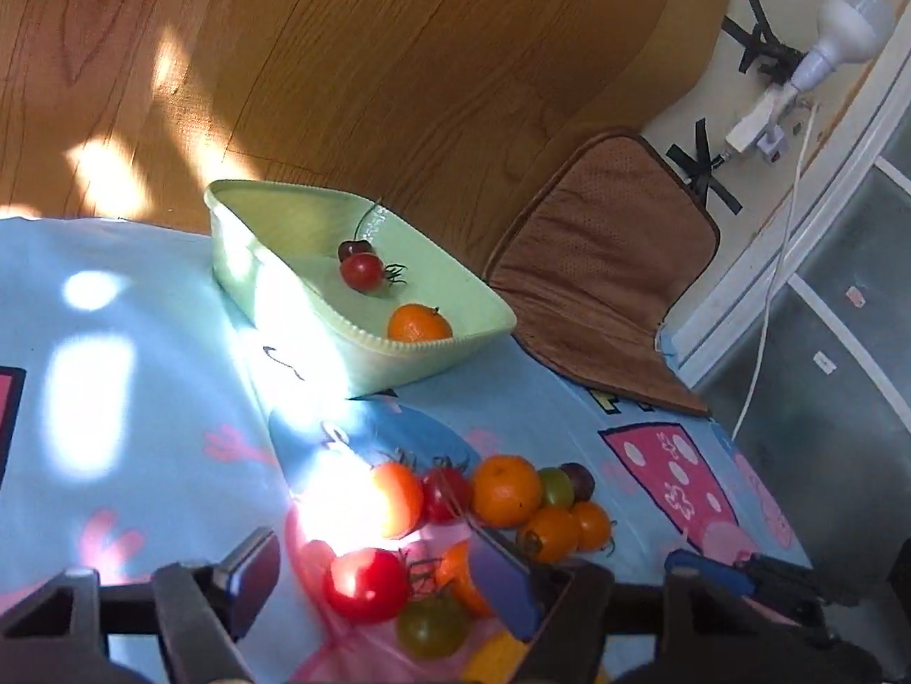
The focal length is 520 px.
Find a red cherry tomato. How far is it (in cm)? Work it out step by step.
Pixel: (367, 582)
Endpoints: (322, 592), (407, 580)
Size in pixels = sqrt((407 - 322)^2 + (592 - 580)^2) = 86 px
Real size ≈ 3.1 cm
Distance = focal length * real size / size in pixels = 520 * 3.1 / 86 = 18.7 cm
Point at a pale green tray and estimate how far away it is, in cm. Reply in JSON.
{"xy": [290, 235], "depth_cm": 35.8}
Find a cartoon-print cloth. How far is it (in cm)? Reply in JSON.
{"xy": [33, 399], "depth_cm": 17.9}
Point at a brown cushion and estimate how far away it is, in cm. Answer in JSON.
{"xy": [592, 266], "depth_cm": 55.2}
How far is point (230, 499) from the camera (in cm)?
19.8
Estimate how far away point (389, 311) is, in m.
0.372
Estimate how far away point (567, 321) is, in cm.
55.5
